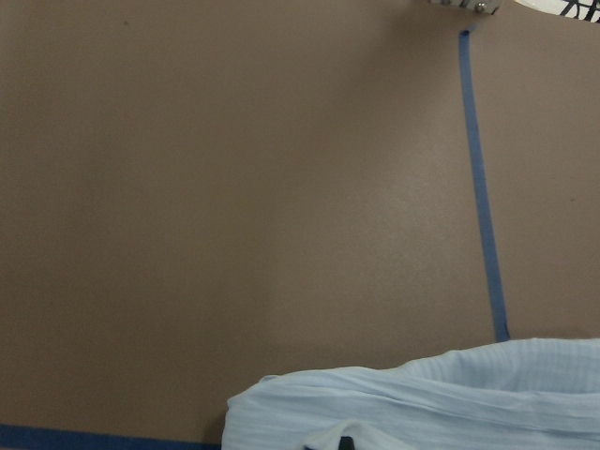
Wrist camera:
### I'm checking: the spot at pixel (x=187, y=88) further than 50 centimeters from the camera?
nope

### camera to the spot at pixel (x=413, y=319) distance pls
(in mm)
266 millimeters

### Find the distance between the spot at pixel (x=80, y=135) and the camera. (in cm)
28.6 centimeters

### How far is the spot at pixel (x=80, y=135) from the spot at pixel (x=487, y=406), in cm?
30.0 centimeters

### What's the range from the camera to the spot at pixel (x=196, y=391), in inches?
9.1 inches

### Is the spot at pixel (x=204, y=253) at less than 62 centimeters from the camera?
yep

